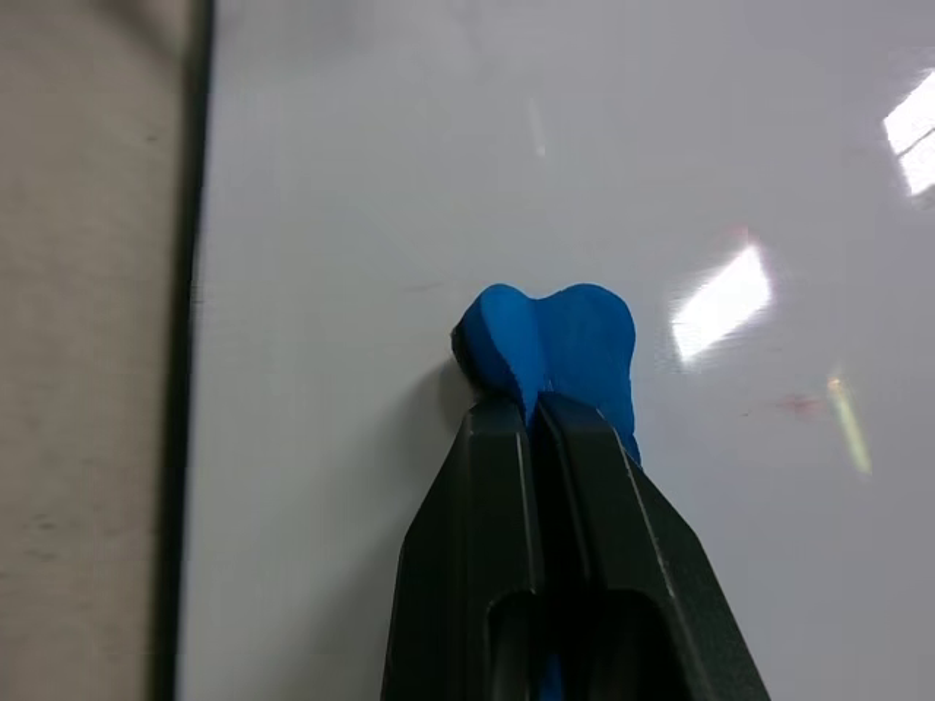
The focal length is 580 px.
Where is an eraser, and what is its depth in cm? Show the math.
Location: (554, 351)
Edge pixels: (468, 373), (630, 373)
Size in pixels = 630 - 468 = 162 px
Real size ≈ 3.1 cm
Depth = focal length · real size / size in pixels = 580 · 3.1 / 162 = 11.1 cm
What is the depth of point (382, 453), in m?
0.111
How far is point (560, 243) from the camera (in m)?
0.133
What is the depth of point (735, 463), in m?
0.111
